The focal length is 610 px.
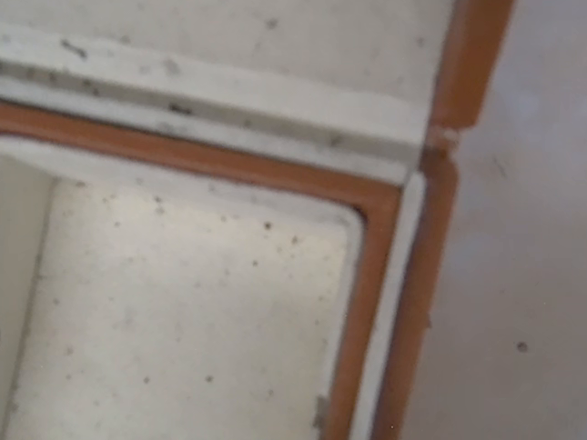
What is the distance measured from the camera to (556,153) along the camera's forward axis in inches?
5.26

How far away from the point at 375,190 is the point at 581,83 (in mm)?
81

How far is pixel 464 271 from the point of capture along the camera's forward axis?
0.132 metres

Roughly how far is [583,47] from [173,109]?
9.6cm

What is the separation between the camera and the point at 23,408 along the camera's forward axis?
0.097m

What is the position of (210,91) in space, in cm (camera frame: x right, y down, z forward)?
(-1.1, -1.5, 7.9)

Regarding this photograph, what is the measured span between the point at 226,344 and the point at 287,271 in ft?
0.047

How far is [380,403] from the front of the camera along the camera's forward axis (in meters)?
0.074

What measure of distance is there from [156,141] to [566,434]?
3.95 inches

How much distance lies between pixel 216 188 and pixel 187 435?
0.119 feet

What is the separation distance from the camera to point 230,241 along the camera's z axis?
0.094 meters

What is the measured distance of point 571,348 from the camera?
0.418 feet

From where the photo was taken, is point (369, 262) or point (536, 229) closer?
point (369, 262)

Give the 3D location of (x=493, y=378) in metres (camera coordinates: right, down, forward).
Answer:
(0.042, 0.032, 0.128)

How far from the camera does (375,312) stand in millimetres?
74

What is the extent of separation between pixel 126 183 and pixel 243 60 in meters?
0.028

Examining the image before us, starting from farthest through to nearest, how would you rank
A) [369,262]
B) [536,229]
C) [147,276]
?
[536,229], [147,276], [369,262]

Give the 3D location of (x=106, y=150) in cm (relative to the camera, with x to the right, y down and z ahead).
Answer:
(-2.5, -0.8, 8.3)

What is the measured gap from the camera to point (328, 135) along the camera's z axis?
0.252 ft

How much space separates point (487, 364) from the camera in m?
0.129

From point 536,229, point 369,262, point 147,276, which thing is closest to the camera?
point 369,262
